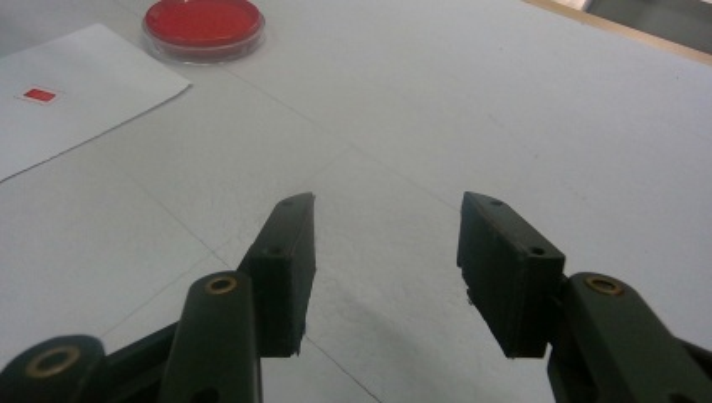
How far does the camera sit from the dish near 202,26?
24.1 cm

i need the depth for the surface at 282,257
7.1 cm

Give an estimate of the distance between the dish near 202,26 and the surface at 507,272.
25.0 cm

